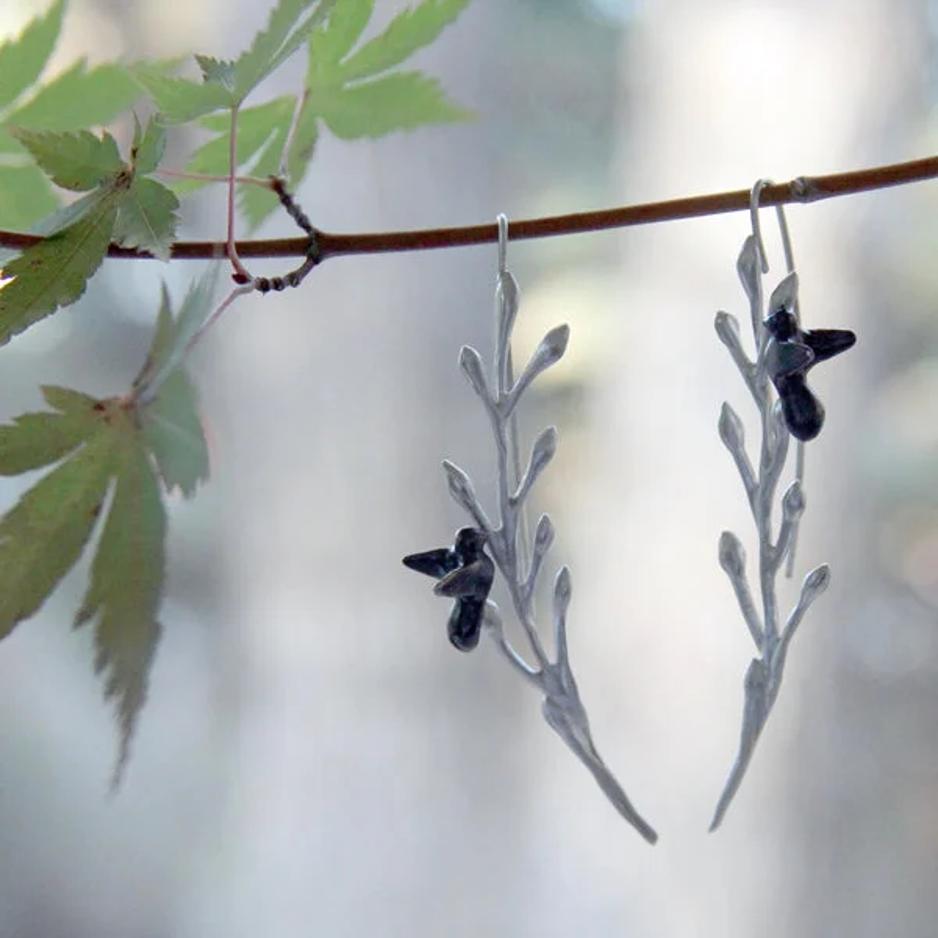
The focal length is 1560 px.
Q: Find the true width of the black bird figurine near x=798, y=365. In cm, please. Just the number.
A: 0.9
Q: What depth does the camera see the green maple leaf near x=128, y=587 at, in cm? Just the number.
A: 15.2
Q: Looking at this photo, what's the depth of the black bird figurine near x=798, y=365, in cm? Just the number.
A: 14.3
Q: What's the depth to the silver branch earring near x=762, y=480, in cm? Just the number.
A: 15.2
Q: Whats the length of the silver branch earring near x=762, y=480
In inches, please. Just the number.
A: 2.5
